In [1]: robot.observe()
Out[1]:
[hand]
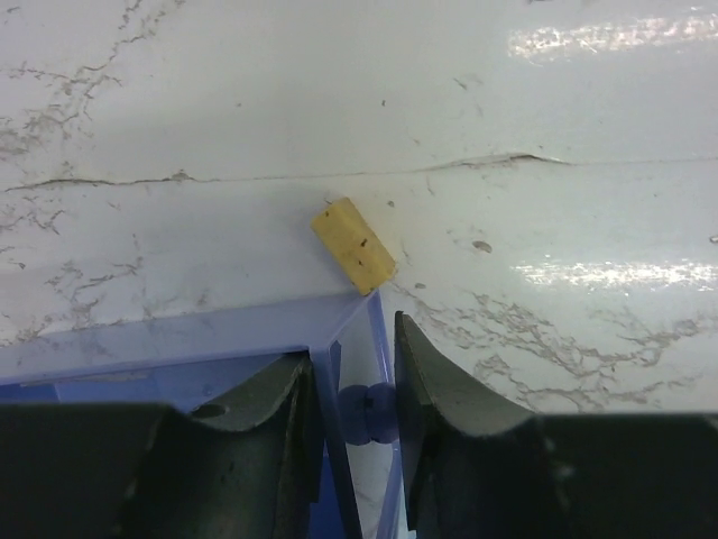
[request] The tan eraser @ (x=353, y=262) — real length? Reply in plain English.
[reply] I make the tan eraser @ (x=353, y=262) about 3.3 cm.
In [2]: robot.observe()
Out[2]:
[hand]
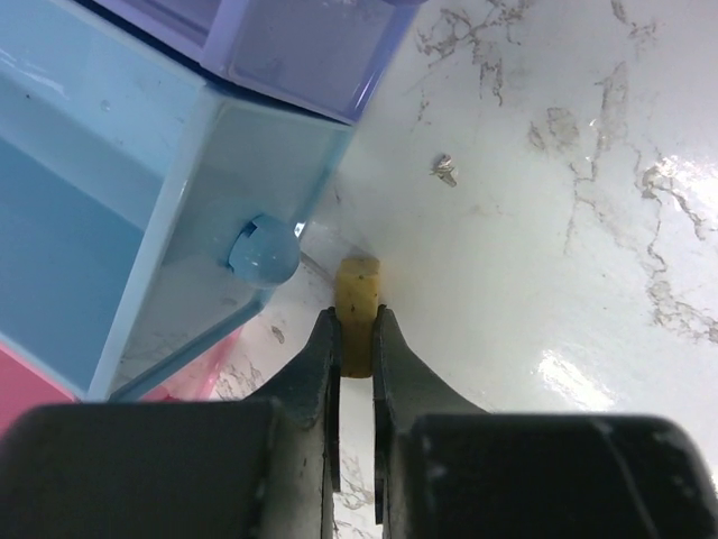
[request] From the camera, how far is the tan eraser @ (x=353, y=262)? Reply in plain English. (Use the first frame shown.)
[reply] Roughly 15.6 cm from the viewpoint.
